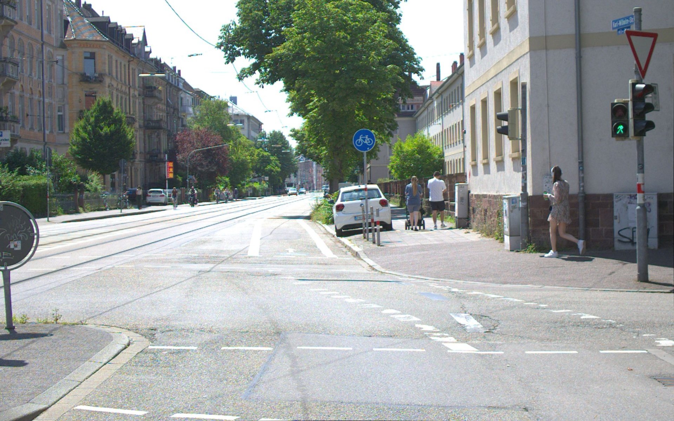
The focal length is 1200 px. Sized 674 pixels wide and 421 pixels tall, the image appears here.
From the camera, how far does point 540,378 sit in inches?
389

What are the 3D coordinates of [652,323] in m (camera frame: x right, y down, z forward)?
(3.46, 1.27, 13.09)

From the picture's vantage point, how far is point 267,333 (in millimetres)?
12210

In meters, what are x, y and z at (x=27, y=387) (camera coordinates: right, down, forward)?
(-2.29, 1.34, 8.98)

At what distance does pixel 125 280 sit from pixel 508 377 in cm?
1033

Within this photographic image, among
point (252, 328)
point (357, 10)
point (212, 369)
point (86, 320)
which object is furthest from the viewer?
point (357, 10)

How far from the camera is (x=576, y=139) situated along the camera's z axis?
75.4ft

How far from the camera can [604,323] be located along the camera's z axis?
13083 millimetres

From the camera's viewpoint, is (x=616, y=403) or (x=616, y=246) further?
(x=616, y=246)

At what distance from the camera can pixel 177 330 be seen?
12.4 meters

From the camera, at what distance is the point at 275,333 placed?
12226mm

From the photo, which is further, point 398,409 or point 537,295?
point 537,295

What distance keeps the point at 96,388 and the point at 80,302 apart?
255 inches

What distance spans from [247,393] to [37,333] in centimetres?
361

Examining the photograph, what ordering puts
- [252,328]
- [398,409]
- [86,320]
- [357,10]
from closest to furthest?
1. [398,409]
2. [252,328]
3. [86,320]
4. [357,10]

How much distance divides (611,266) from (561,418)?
42.0 ft

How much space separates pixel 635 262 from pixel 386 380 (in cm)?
1229

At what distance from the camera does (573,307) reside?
15.0m

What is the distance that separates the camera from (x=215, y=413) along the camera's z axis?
8161mm

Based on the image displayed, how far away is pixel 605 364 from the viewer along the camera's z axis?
1045 cm

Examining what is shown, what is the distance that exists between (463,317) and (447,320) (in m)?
0.44

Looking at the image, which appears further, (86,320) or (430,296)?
(430,296)

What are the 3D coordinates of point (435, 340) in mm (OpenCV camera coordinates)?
(1008, 1341, 12095)
